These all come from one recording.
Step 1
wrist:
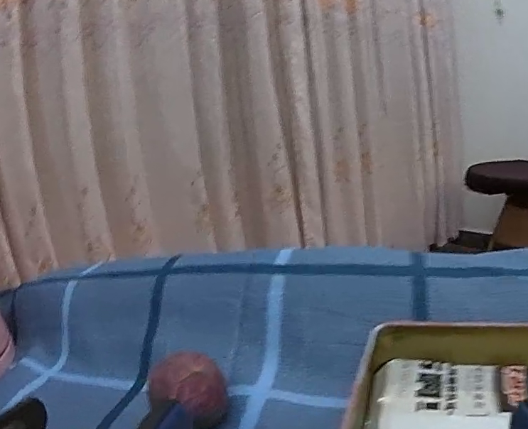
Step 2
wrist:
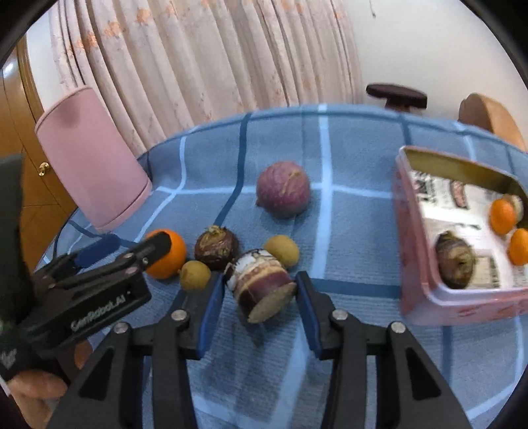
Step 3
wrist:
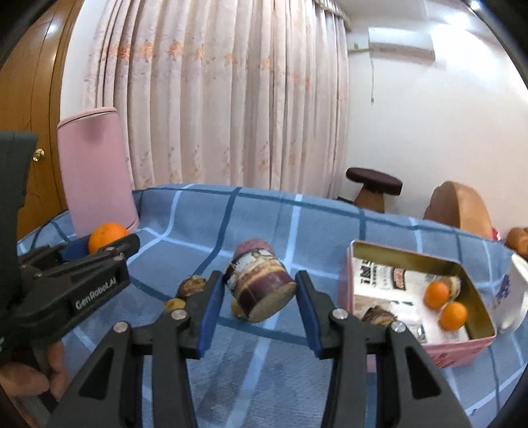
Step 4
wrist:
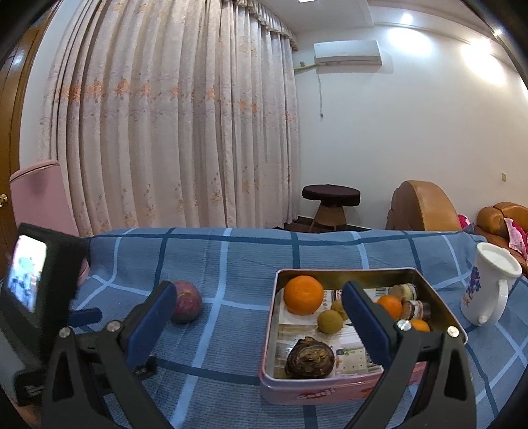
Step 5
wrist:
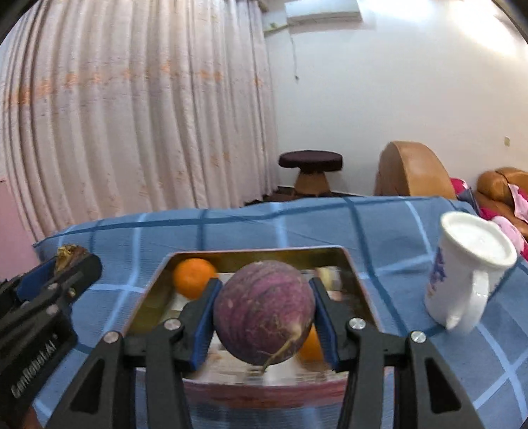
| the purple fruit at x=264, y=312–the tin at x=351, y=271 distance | 14 cm |
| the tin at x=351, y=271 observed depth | 19 cm |
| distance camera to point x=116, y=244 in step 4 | 31 cm |
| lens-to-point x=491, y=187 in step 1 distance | 177 cm |
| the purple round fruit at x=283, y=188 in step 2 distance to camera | 16 cm |
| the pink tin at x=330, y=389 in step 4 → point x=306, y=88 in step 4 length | 277 cm |
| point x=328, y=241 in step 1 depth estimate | 168 cm |
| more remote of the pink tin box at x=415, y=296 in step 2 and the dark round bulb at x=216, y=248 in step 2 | The dark round bulb |
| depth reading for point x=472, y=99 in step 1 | 228 cm |
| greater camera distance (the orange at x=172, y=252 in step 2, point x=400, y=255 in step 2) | The orange at x=172, y=252 in step 2 |
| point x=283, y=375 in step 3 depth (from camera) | 13 cm |
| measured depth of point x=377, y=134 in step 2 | 19 cm |
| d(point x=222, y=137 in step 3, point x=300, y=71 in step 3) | 94 cm |
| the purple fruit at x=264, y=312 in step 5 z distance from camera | 7 cm |
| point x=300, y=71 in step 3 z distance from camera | 127 cm |
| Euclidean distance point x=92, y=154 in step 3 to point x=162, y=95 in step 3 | 79 cm |
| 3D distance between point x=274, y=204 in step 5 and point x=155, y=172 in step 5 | 113 cm |
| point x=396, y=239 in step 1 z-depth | 208 cm |
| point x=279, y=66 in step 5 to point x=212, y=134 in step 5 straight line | 134 cm |
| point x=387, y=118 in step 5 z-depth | 184 cm |
